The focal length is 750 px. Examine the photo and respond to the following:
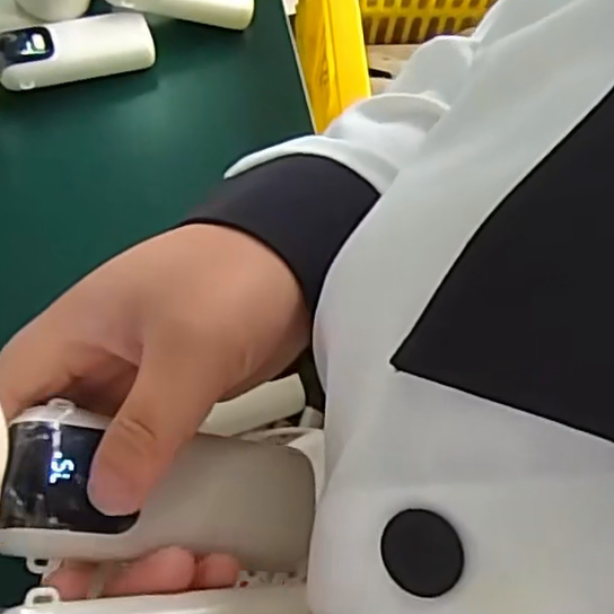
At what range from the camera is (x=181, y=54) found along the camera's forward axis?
543 mm

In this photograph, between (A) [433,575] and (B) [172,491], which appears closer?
(A) [433,575]

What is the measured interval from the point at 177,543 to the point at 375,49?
2.452 feet

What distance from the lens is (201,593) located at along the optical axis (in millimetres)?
220

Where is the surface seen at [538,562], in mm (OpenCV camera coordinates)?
(47, 52, 162)

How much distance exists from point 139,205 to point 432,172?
0.39m

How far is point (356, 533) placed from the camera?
0.19 meters

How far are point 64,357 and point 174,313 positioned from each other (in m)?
0.04

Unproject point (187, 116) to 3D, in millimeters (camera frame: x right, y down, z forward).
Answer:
(-90, -144, 559)

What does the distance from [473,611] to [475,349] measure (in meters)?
0.06

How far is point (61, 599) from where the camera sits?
0.21m

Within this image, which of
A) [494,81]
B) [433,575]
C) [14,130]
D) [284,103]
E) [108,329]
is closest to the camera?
[433,575]

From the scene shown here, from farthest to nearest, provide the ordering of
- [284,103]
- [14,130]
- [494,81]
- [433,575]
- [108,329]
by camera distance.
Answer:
[284,103] > [14,130] > [108,329] > [494,81] > [433,575]

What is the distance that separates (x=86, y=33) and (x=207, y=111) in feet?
0.35

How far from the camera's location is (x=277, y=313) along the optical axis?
22.4 cm

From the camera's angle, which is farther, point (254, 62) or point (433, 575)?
point (254, 62)

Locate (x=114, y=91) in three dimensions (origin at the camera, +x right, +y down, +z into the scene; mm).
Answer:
(-141, -158, 536)

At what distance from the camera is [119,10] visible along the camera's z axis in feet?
1.69

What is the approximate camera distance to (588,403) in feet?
0.48

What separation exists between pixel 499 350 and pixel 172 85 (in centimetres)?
44.7

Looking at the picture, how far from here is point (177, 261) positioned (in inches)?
8.75

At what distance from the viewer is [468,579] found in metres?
0.17

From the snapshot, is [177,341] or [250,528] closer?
[177,341]
